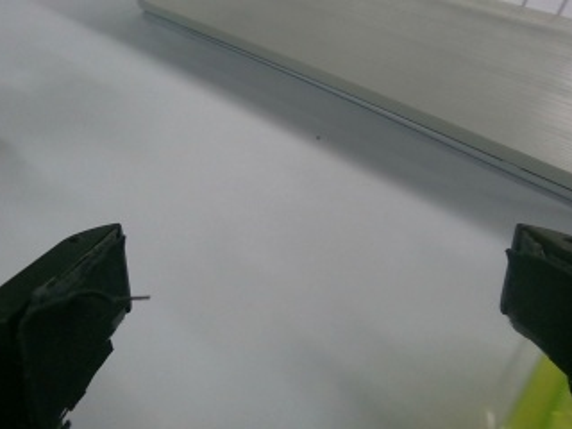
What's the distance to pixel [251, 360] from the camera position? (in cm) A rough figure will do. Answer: 17
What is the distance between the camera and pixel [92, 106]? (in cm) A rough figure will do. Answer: 28
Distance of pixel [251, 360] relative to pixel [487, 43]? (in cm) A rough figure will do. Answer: 26
